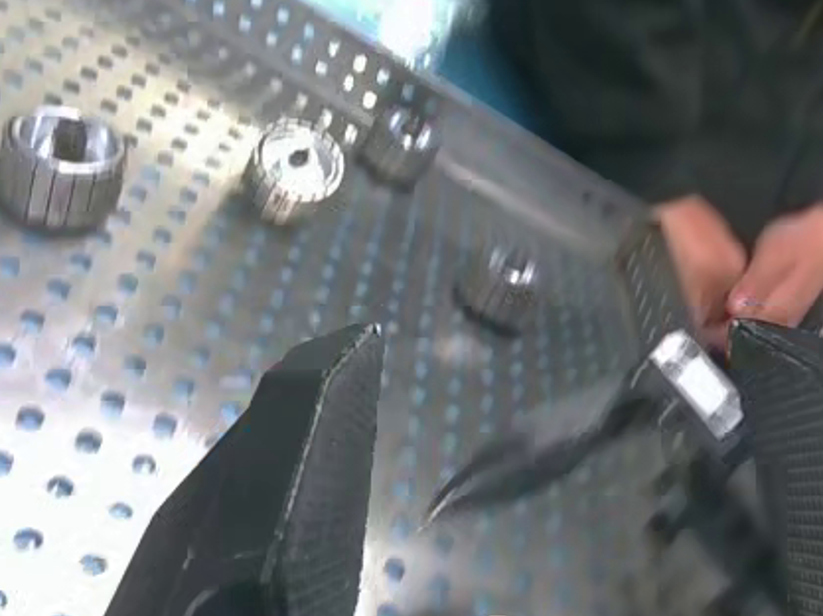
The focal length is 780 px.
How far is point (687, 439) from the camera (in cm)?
19.0
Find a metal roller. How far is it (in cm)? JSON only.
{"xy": [62, 156], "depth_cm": 24.0}
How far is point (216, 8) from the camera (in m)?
0.387
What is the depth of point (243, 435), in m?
0.074
